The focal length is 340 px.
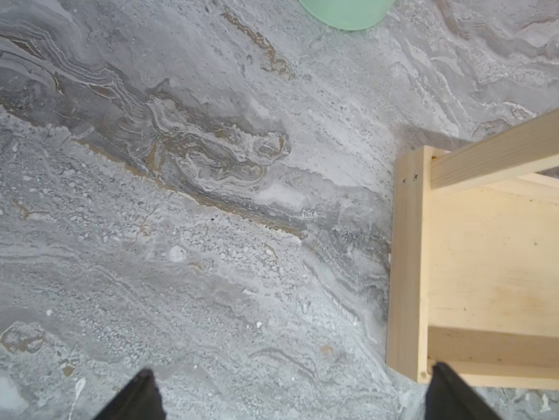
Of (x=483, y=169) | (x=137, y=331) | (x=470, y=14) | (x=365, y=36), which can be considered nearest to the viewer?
(x=483, y=169)

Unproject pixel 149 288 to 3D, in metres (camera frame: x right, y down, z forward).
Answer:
(-0.082, 0.045, 0.222)

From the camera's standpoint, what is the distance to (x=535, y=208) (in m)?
0.30

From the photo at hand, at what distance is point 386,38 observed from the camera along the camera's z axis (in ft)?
0.94

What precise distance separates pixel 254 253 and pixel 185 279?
4.8 cm

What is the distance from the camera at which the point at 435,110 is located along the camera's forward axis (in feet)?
0.96

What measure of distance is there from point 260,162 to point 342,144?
68 mm

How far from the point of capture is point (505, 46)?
12.65 inches

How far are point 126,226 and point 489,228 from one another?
11.26 inches

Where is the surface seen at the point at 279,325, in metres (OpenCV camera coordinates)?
(0.001, 0.073, 0.238)

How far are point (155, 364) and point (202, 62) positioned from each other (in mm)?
193

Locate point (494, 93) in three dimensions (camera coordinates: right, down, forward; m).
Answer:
(0.206, -0.104, 0.311)

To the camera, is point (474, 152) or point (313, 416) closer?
point (474, 152)

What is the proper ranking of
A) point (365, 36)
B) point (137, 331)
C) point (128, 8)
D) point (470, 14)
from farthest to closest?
point (470, 14) > point (365, 36) > point (128, 8) > point (137, 331)

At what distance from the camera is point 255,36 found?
258 millimetres

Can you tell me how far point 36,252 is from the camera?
0.21 meters

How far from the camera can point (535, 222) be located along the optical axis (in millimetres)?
300

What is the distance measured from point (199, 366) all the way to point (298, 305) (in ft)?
0.24

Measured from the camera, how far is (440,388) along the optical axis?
3.43 inches

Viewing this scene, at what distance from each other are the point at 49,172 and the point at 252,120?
0.436 ft

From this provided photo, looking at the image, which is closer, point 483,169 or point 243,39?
point 483,169

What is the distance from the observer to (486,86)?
12.18 inches

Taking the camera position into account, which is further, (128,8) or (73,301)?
(128,8)
